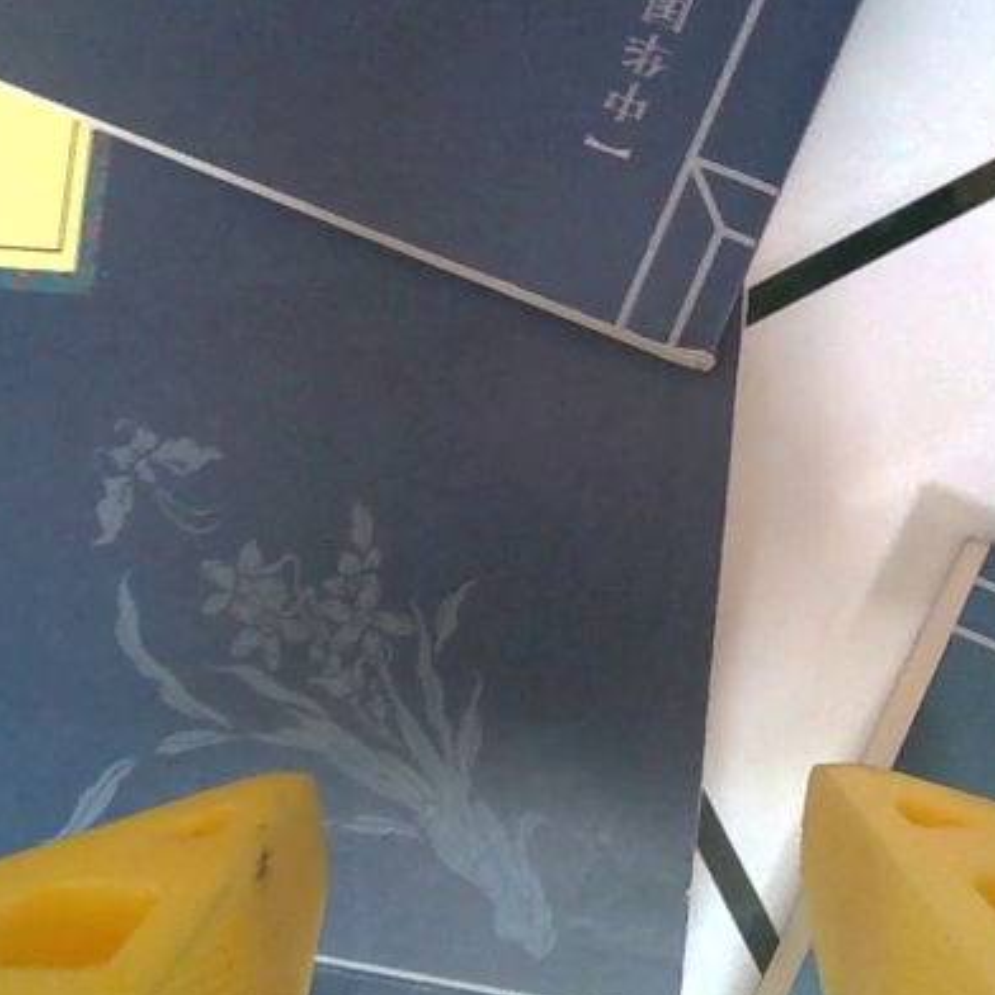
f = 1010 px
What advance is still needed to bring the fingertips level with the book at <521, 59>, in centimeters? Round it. 5
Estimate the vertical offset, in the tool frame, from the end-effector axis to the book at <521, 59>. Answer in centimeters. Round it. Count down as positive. -6
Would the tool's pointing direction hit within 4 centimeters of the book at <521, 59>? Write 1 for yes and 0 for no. 0
